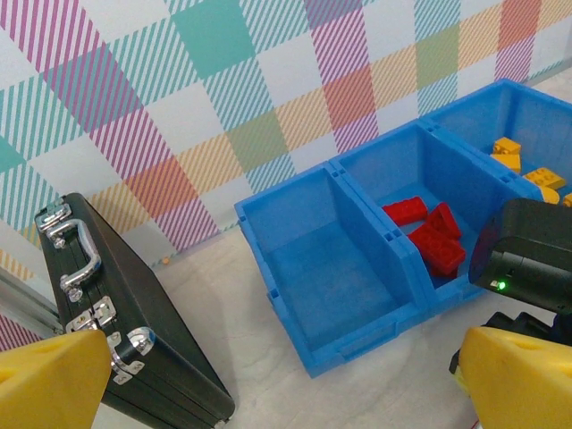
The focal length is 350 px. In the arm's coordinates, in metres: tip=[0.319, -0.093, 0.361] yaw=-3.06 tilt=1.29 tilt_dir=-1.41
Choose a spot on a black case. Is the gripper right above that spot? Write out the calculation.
Black case: pixel (108, 313)
Going straight down, the gripper lands: below the picture
Offset right in the picture ≈ -0.184 m
Offset up in the picture ≈ 0.114 m
Picture right, in the arm's axes = (cos(yaw), sin(yaw)) = (cos(-3.06), sin(-3.06)) = (-0.997, -0.082)
Picture up, in the arm's axes = (-sin(yaw), cos(yaw)) = (0.082, -0.997)
Move = offset right · picture right + offset up · picture up = -0.184 · (-0.997, -0.082) + 0.114 · (0.082, -0.997) = (0.193, -0.099) m
Goal = tip + move = (0.319, -0.093) + (0.193, -0.099) = (0.512, -0.192) m
Length of the move = √(0.193² + (-0.099)²) = 0.217 m
Lined up (within 0.02 m)? 0.217 ≥ 0.02, so no
